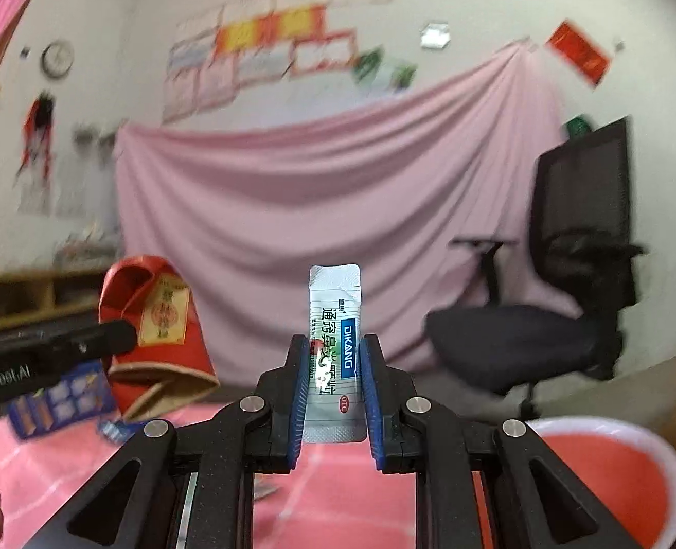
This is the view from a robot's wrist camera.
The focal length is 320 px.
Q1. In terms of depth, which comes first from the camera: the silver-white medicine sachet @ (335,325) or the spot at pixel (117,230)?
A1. The silver-white medicine sachet @ (335,325), I think.

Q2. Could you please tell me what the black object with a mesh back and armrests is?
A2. It is an office chair.

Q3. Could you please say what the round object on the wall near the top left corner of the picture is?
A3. It appears to be a wall clock.

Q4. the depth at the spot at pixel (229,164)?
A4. Looks like 109.7 cm.

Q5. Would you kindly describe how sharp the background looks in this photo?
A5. The background looks soft and blurry.

